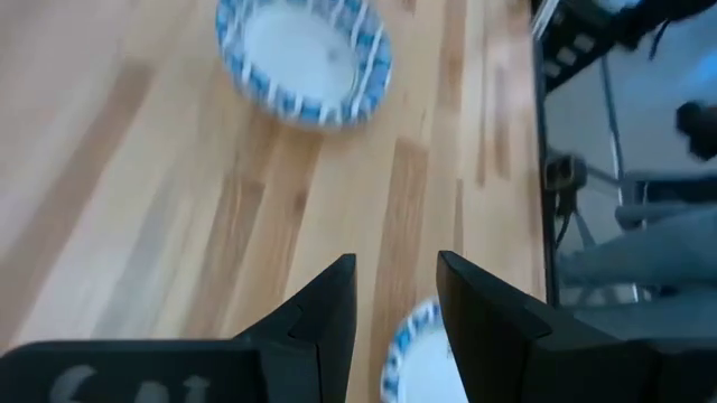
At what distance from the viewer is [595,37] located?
0.748 metres

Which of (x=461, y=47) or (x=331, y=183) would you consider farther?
(x=461, y=47)

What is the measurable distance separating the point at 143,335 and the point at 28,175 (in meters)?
0.155

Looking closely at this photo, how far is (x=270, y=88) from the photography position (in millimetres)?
317

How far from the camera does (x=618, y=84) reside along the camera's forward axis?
97.63 inches

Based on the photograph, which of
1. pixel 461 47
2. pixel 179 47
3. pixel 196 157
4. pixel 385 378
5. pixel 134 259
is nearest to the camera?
pixel 134 259

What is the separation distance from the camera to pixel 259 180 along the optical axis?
35.4 cm

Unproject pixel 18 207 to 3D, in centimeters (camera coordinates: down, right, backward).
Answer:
(0.2, -26.0, -27.2)

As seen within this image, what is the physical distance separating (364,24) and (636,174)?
1.332 meters

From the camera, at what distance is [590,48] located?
2.530 ft

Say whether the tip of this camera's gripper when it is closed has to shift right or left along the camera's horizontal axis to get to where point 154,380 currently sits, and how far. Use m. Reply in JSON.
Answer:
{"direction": "left", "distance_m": 0.031}

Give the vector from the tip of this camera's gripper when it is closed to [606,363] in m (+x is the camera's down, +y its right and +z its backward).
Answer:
(-0.001, 0.018, 0.068)

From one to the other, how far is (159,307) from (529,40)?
27.06 inches

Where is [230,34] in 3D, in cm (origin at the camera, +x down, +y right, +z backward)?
(-15.8, -12.2, -33.3)

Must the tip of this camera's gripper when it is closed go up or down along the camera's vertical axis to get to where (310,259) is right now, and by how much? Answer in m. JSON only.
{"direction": "down", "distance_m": 0.032}

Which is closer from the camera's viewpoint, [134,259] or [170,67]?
[134,259]

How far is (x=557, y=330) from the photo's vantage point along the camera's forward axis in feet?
0.196

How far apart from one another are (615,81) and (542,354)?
310.0 cm

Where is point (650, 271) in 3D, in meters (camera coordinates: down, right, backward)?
(0.160, 0.698, -0.870)

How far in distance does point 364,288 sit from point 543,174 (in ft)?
1.061

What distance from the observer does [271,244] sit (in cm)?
33.7

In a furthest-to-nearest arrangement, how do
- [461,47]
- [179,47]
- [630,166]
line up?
[630,166] → [461,47] → [179,47]

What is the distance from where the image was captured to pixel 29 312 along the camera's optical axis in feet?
0.834

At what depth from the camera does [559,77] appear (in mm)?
848

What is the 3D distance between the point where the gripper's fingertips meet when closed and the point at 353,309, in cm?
2.3

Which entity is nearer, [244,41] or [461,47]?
[244,41]

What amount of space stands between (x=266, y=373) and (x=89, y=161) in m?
0.347
